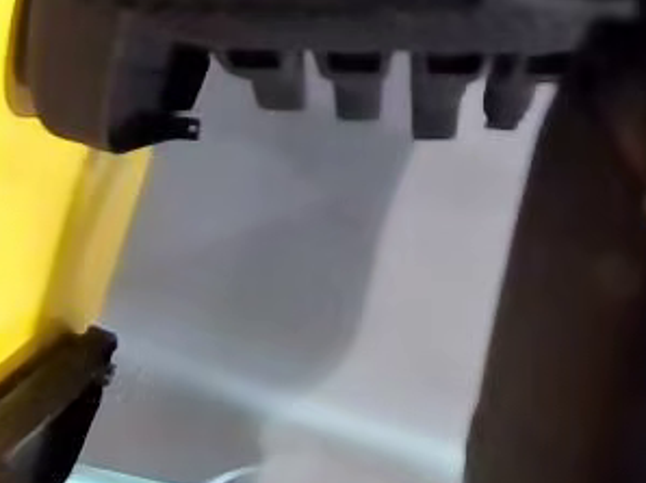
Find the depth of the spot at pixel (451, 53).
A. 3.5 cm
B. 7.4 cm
B. 7.4 cm
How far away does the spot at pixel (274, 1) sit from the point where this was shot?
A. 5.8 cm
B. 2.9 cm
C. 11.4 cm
A. 5.8 cm
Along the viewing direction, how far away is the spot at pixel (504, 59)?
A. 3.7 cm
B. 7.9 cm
B. 7.9 cm
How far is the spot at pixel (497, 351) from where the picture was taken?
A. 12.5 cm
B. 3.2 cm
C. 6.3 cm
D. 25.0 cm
C. 6.3 cm
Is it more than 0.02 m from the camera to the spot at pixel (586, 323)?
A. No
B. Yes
B. Yes
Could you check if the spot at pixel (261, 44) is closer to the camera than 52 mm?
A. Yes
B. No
B. No
